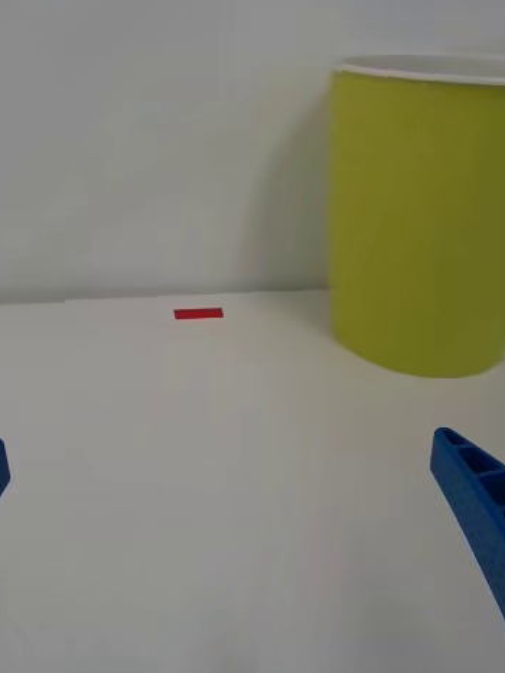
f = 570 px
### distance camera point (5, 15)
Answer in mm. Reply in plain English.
Looks like 432 millimetres.

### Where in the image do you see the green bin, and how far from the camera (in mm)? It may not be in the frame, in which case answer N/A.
(445, 221), 392 millimetres

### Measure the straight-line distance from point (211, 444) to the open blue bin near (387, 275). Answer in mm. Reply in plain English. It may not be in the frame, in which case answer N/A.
N/A

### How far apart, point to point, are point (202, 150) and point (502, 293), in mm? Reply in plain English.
It comes to 284 millimetres.

